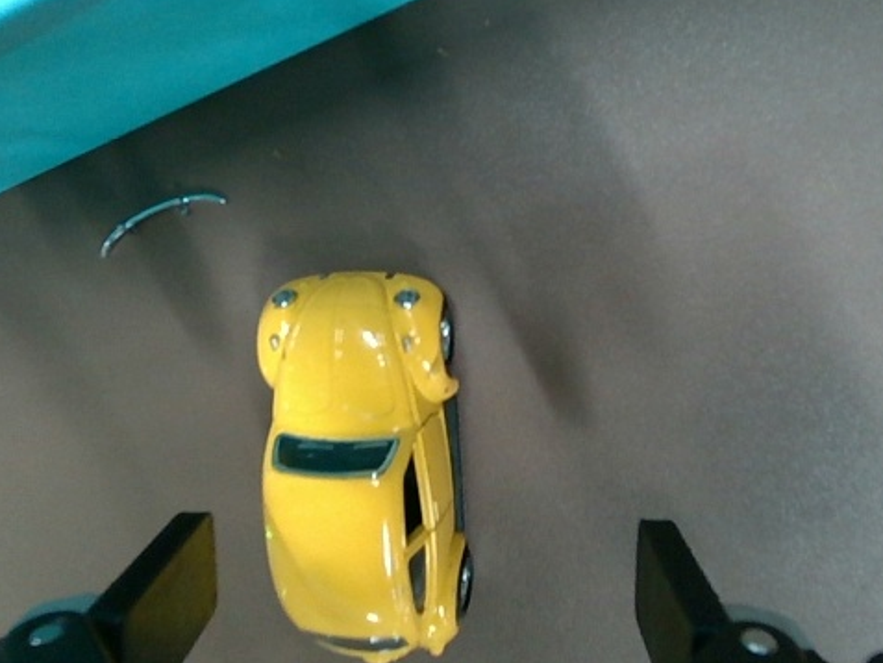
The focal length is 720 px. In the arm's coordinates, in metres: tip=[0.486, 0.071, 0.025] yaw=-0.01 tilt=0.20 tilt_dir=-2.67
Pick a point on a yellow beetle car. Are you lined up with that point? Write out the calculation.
Yellow beetle car: pixel (361, 462)
Where the gripper would land: (440, 528)
Offset right in the image: about -0.016 m
Offset up in the image: about 0.021 m
Image right, in the arm's axes = (cos(yaw), sin(yaw)) = (cos(-0.01), sin(-0.01)) = (1.000, -0.010)
Image up, in the arm's axes = (-sin(yaw), cos(yaw)) = (0.010, 1.000)
Move = offset right * image right + offset up * image up = -0.016 * (1.000, -0.010) + 0.021 * (0.010, 1.000) = (-0.016, 0.021) m
Target = tip + move = (0.486, 0.071) + (-0.016, 0.021) = (0.470, 0.092) m
Length of the move = sqrt((-0.016)^2 + 0.021^2) = 0.026 m
Lined up (within 0.02 m)? 0.026 >= 0.02, so no
